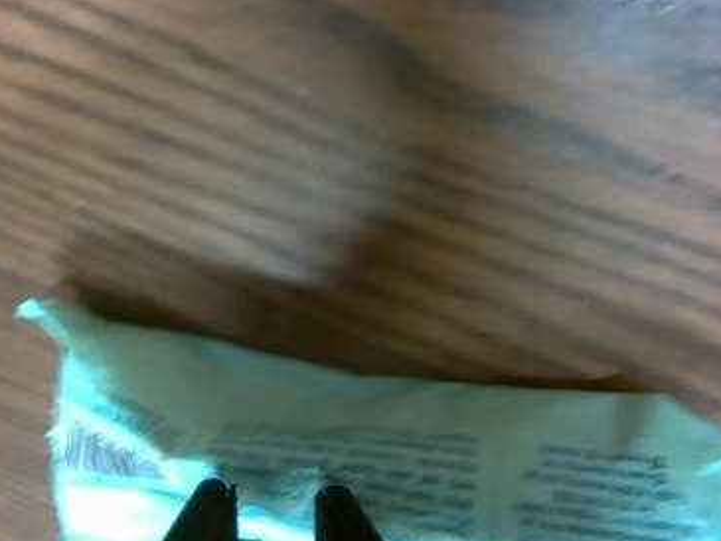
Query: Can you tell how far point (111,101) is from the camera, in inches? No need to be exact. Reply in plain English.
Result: From the lens, point (111,101) is about 4 inches away.
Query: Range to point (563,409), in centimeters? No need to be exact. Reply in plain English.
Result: Along the camera's viewing axis, point (563,409) is 11 centimeters out.
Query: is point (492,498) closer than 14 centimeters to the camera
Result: Yes.
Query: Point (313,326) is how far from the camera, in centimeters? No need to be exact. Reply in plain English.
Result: The distance from the camera to point (313,326) is 12 centimeters.
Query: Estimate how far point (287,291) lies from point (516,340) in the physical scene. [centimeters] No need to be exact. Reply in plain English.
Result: The real-world distance between point (516,340) and point (287,291) is approximately 4 centimeters.
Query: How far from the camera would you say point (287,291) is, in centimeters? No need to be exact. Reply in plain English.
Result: From the viewpoint of this photo, point (287,291) is 12 centimeters away.
